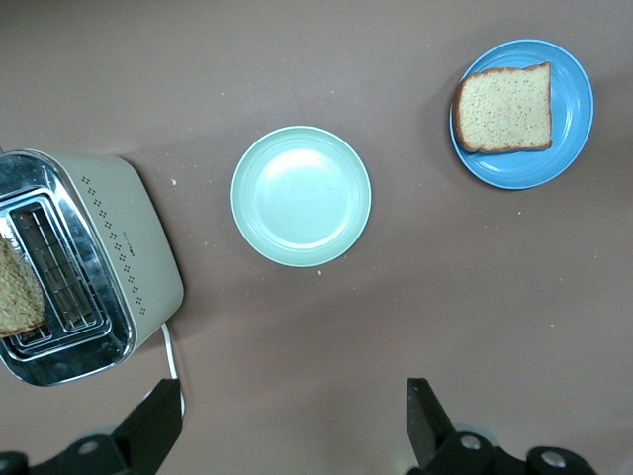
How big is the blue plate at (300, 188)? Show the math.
Actual span ~ 20.0 cm
Opposite edges: (301, 126), (301, 266)
Span in the image = 266 - 126 = 140 px
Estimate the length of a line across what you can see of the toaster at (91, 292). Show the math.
Actual span ~ 25.2 cm
Opposite edges: (91, 155), (91, 373)
Span in the image = 373 - 155 = 218 px
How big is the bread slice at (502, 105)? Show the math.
Actual span ~ 11.0 cm
Opposite edges: (500, 68), (505, 152)
Span in the image = sqrt((505 - 500)**2 + (152 - 68)**2) = 84 px
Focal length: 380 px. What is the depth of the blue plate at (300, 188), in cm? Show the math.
Distance = focal length * actual span / span in the image = 380 * 20.0 / 140 = 54.3 cm
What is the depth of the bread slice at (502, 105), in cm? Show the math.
Distance = focal length * actual span / span in the image = 380 * 11.0 / 84 = 49.8 cm
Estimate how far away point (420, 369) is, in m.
0.62
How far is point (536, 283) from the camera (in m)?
0.59
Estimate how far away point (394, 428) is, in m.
0.64
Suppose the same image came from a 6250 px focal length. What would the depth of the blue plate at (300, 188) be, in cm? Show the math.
Distance = focal length * actual span / span in the image = 6250 * 20.0 / 140 = 892.9 cm
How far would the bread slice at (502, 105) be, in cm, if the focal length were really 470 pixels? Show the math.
Distance = focal length * actual span / span in the image = 470 * 11.0 / 84 = 61.5 cm
